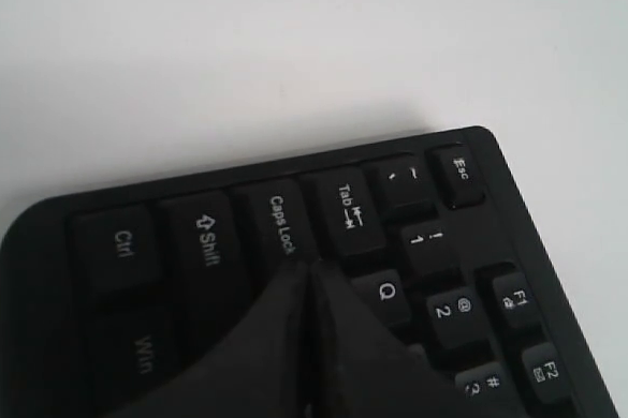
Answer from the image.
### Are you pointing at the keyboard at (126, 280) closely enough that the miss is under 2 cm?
no

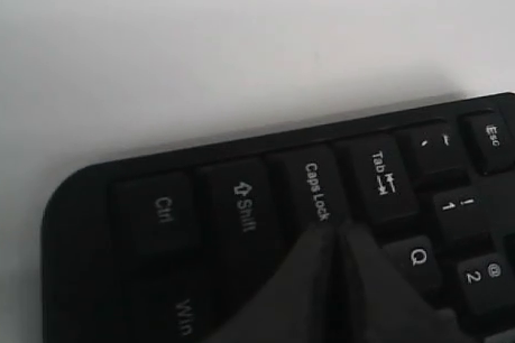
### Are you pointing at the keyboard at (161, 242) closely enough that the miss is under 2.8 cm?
no

